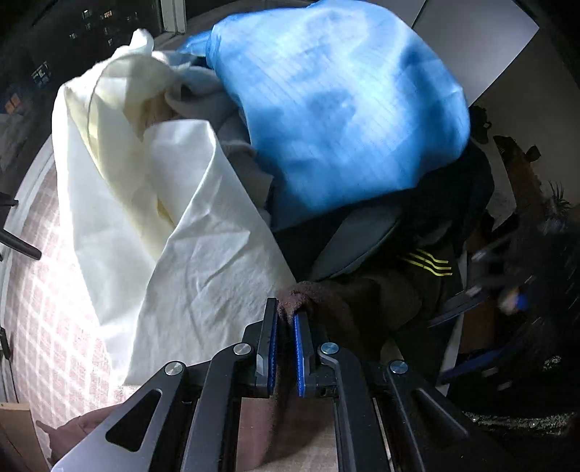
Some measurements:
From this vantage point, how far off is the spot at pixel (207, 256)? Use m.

It's 0.113 m away.

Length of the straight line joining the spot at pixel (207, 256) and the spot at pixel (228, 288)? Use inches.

About 0.8 in apart.

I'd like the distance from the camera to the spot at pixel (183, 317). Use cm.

It's about 11.0 cm away.

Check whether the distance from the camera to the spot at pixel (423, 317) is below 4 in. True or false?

false

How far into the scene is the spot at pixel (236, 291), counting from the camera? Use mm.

That's 116 mm.

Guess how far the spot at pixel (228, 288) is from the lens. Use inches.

The depth is 4.5 in.

